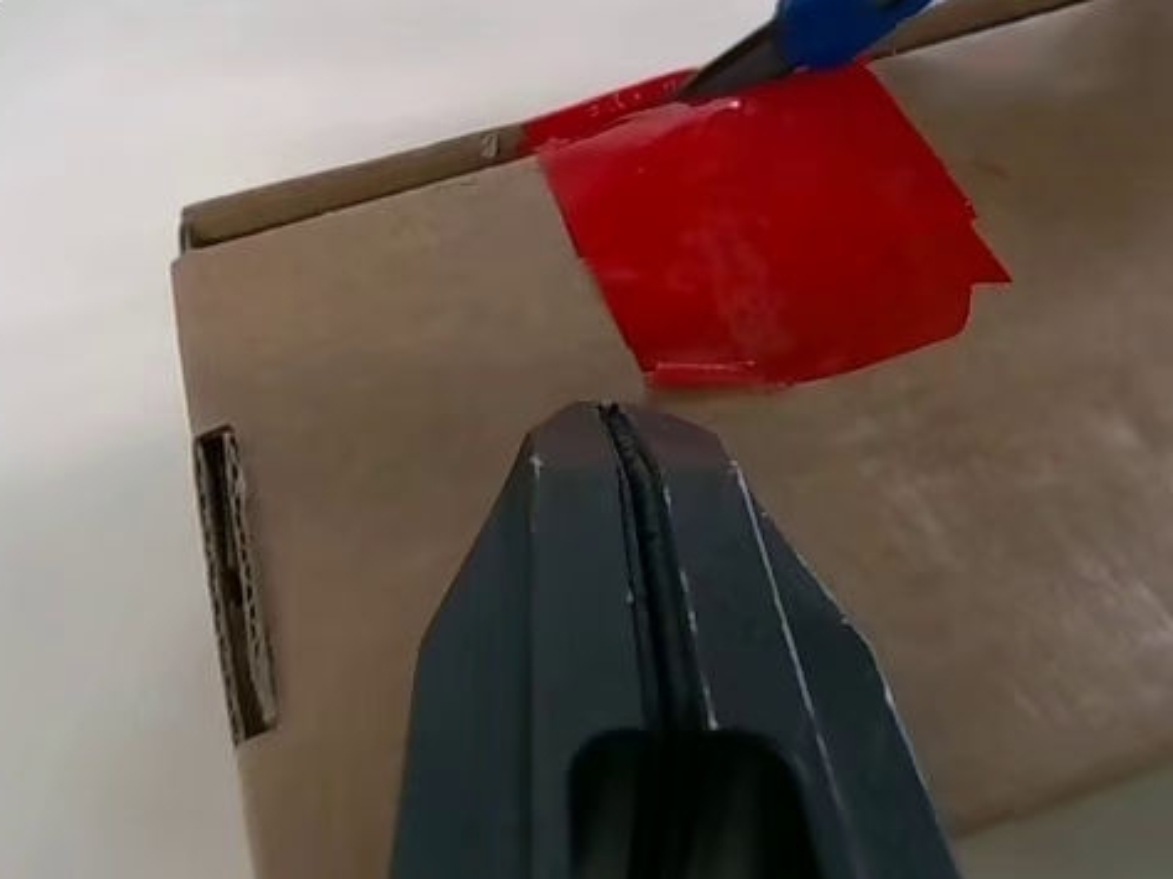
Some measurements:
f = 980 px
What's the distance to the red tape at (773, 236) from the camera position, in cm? Approx. 13 cm.
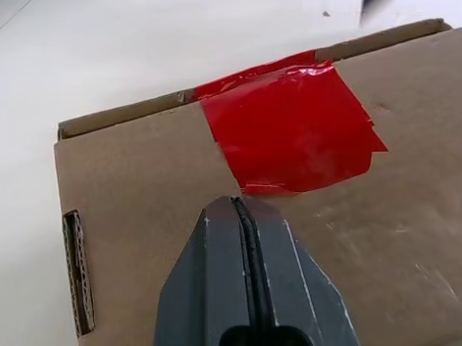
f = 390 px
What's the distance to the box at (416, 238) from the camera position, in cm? Approx. 10 cm.
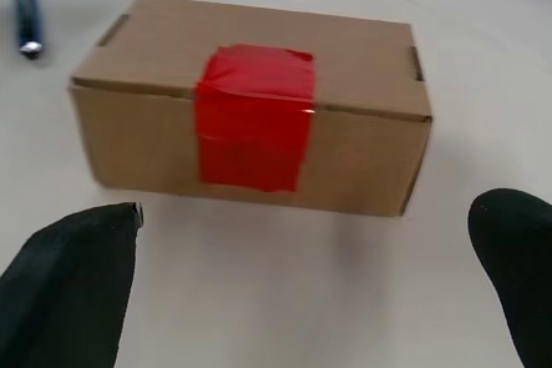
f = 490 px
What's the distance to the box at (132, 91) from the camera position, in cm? Approx. 19 cm.
